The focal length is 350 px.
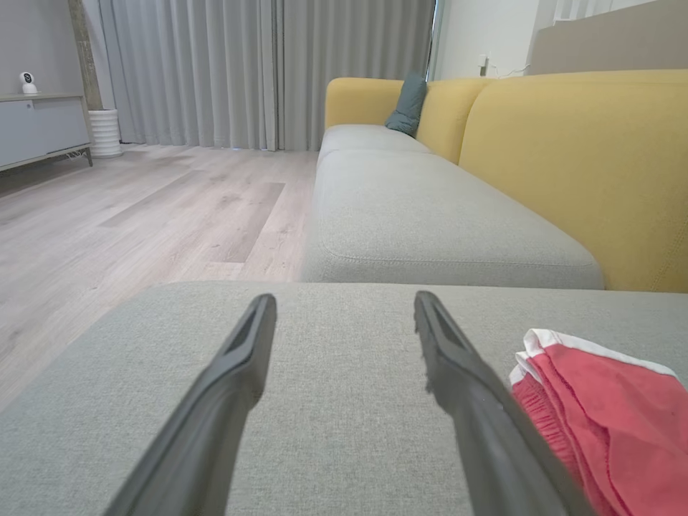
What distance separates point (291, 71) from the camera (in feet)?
11.146

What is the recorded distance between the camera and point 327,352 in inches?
12.45

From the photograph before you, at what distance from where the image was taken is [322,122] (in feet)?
11.800

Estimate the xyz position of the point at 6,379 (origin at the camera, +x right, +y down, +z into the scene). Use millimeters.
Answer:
(-757, 272, 737)

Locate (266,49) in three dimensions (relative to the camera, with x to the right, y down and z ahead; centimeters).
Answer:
(-71.8, -193.1, 327.6)

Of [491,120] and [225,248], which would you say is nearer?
[491,120]

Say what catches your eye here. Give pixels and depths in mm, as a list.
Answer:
- garment (621, 423): 184 mm
- wood floor (64, 236): 1432 mm

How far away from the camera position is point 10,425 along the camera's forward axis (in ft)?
0.809

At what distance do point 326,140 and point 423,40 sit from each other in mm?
2046

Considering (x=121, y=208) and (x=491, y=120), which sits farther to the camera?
(x=121, y=208)

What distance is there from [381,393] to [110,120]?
3404mm

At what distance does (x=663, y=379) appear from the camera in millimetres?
233

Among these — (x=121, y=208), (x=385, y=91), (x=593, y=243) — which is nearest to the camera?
(x=593, y=243)

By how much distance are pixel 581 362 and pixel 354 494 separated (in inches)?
6.50

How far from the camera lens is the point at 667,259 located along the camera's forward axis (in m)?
0.587

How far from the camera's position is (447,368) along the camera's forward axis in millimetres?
76

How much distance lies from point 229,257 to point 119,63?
3.190m

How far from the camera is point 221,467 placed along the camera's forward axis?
2.43 inches
